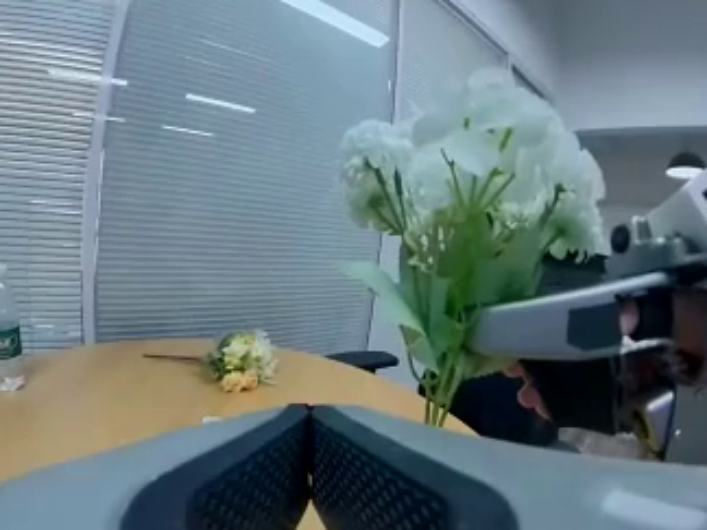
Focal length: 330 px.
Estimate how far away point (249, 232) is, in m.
1.08
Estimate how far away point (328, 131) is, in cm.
120.4
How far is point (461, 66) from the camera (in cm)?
164.2
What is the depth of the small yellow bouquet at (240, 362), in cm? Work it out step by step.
Actual span ≈ 13.9 cm
Endpoints: (213, 376), (271, 347)
Span in pixels = √((271 − 213)² + (376 − 347)²) = 65 px
Distance from the camera = focal length × actual span ÷ span in pixels = 330 × 13.9 ÷ 65 = 70.6 cm
